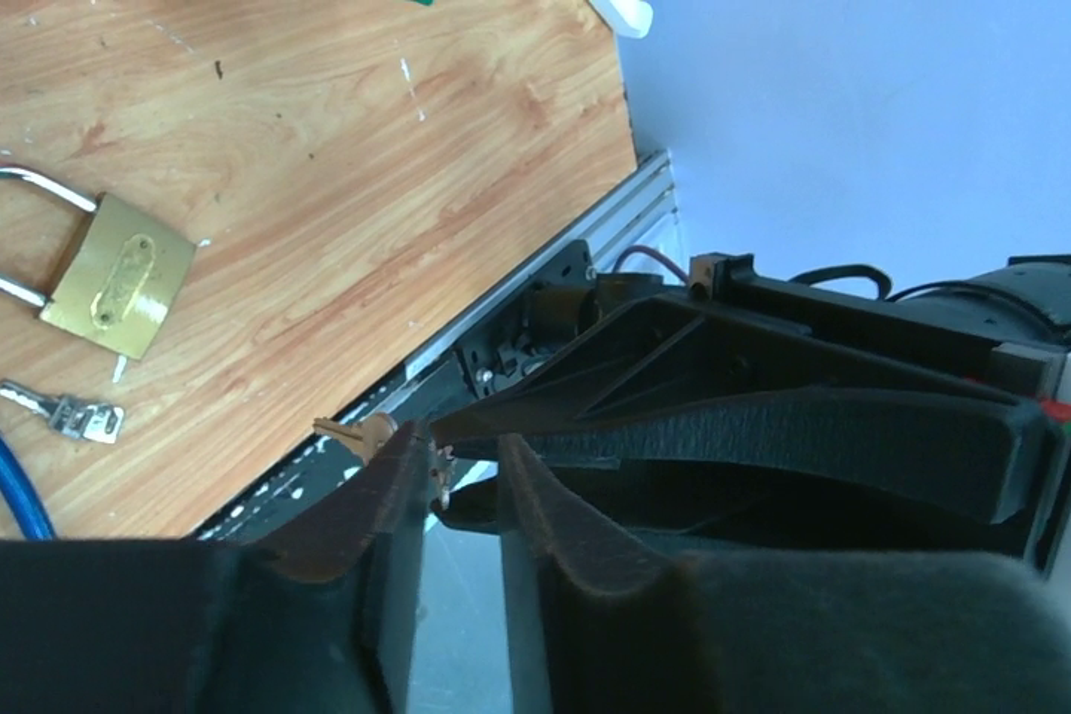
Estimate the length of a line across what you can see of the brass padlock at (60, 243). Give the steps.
True size ≈ 5.4 cm
Edge pixels: (30, 303), (84, 196)
Size in the image = √((84 − 30)² + (303 − 196)²) = 120 px
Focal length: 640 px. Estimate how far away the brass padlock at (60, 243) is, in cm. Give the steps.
Distance = focal length × true size ÷ size in the image = 640 × 5.4 ÷ 120 = 28.8 cm
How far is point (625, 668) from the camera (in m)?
0.040
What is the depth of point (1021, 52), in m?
0.512
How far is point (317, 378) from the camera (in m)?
0.416
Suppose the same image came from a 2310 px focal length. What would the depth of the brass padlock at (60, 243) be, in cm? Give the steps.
Distance = focal length × true size ÷ size in the image = 2310 × 5.4 ÷ 120 = 104.0 cm
